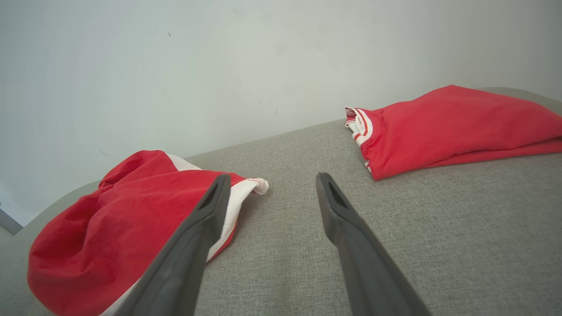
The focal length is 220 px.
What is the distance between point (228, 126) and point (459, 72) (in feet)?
1.831

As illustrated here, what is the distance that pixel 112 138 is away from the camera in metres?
0.616

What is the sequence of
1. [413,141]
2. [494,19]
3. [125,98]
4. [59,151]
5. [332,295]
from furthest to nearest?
[59,151] → [125,98] → [494,19] → [413,141] → [332,295]

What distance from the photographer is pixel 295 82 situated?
1.654ft

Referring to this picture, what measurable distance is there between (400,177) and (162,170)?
0.964 ft

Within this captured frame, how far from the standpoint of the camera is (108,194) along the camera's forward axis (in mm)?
232

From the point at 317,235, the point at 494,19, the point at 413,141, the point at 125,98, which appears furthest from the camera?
the point at 125,98

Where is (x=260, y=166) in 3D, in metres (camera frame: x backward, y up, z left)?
(-0.312, -0.013, 0.028)

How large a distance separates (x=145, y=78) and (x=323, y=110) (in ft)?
1.476

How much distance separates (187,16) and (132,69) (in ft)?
0.639

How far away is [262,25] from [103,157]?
619 mm

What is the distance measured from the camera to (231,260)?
19.4 cm

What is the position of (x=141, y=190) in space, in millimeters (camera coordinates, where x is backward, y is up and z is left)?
(-228, -36, 148)

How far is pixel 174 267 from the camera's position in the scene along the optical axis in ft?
0.198

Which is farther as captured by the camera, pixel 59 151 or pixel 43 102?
pixel 59 151

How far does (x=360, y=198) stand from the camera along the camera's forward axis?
0.686ft

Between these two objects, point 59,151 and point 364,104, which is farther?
point 59,151

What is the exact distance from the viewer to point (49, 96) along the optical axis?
1.856 ft

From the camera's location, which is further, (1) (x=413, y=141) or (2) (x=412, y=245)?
(1) (x=413, y=141)

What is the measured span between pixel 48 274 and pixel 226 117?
44.7 centimetres

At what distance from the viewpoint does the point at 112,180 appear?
0.991 ft

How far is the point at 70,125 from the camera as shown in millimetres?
606

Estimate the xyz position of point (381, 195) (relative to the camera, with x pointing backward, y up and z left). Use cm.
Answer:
(-20.5, -3.7, -9.8)
